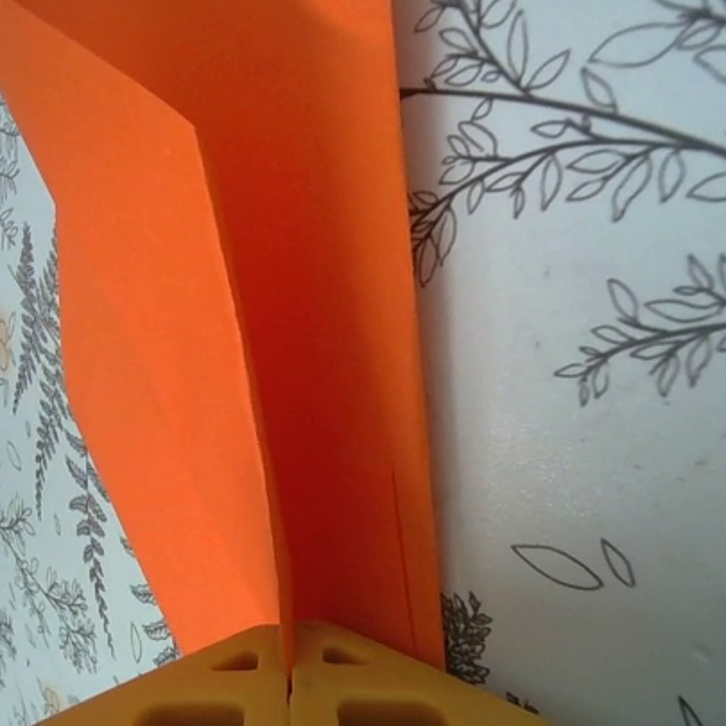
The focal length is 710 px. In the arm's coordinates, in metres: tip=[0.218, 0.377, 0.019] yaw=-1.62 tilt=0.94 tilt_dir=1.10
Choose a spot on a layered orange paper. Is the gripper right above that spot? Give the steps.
Layered orange paper: pixel (207, 117)
Going straight down, the gripper lands at: (323, 646)
Offset right in the picture ≈ -0.011 m
Offset up in the picture ≈ 0.072 m
Picture right, in the arm's axes = (cos(yaw), sin(yaw)) = (cos(-1.62), sin(-1.62)) = (-0.049, -0.999)
Picture up, in the arm's axes = (-sin(yaw), cos(yaw)) = (0.999, -0.049)
Move = offset right * picture right + offset up * picture up = -0.011 * (-0.049, -0.999) + 0.072 * (0.999, -0.049) = (0.072, 0.007) m
New position = tip + move = (0.218, 0.377) + (0.072, 0.007) = (0.290, 0.384) m
Length of the move = sqrt(0.072^2 + 0.007^2) = 0.072 m
Lined up (within 0.02 m)? 0.072 >= 0.02, so no
